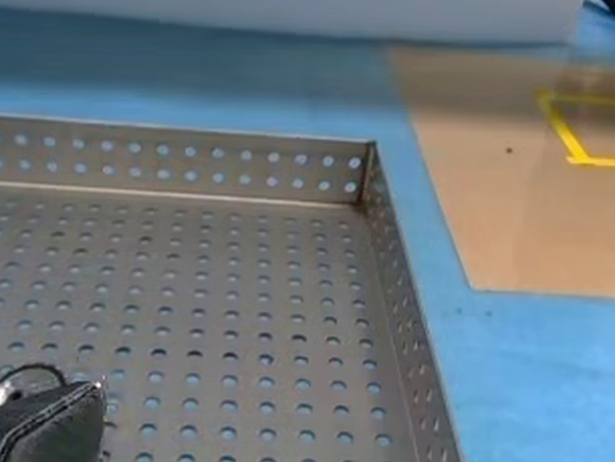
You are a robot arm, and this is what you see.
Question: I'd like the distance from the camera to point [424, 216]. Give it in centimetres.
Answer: Roughly 45.7 centimetres from the viewpoint.

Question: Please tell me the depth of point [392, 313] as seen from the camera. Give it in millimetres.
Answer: I'd say 362 millimetres.

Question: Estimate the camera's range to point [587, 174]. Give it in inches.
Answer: That's 20.8 inches.

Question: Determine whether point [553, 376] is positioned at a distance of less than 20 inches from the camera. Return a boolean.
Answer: true

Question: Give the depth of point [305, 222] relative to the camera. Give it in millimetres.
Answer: Somewhere near 441 millimetres.

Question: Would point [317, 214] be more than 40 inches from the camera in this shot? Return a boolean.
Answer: false

